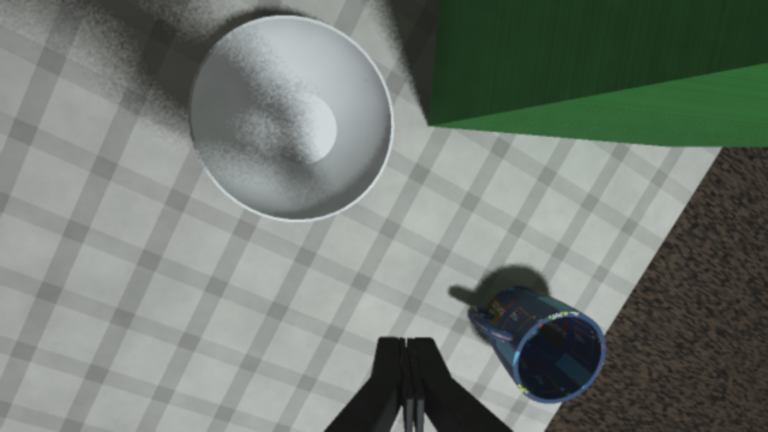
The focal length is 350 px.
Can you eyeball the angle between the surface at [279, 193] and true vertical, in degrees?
Around 34°.
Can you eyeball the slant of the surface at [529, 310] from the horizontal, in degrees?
Around 86°.
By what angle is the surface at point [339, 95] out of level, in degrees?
Around 48°.
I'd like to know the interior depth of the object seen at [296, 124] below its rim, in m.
Around 0.057 m.
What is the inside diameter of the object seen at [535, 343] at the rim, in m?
Around 0.078 m.
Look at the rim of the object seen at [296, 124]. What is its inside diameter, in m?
Around 0.132 m.
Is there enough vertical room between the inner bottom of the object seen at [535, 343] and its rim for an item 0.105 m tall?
No.
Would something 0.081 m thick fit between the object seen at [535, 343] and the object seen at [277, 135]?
Yes.
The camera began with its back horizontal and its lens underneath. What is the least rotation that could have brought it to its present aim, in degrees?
Around 15°.
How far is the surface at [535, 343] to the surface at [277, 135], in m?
Around 0.327 m.
